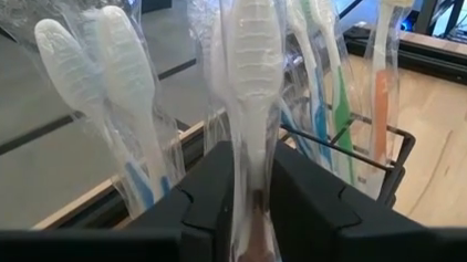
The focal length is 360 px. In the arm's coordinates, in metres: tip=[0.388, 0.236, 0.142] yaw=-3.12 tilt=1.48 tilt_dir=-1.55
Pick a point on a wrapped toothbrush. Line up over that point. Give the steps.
Wrapped toothbrush: pixel (252, 62)
Where the gripper would land: (252, 149)
Gap right in the picture: about -0.002 m
Gap up in the picture: about 0.002 m
Picture right, in the arm's axes = (cos(yaw), sin(yaw)) = (cos(-3.12), sin(-3.12)) = (-1.000, -0.022)
Picture up, in the arm's axes = (-sin(yaw), cos(yaw)) = (0.022, -1.000)
Move = gap right * picture right + gap up * picture up = -0.002 * (-1.000, -0.022) + 0.002 * (0.022, -1.000) = (0.002, -0.002) m
Goal = tip + move = (0.388, 0.236) + (0.002, -0.002) = (0.390, 0.234) m
Distance to move = sqrt(0.002^2 + (-0.002)^2) = 0.003 m
Lined up before the move (within 0.02 m)? 0.003 < 0.02, so yes
